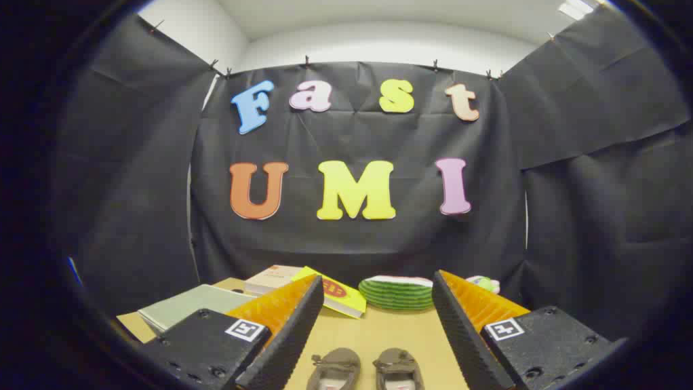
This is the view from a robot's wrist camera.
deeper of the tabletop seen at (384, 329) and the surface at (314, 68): the surface at (314, 68)
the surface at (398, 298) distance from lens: 625 mm
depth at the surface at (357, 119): 1052 mm
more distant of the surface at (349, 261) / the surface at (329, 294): the surface at (349, 261)
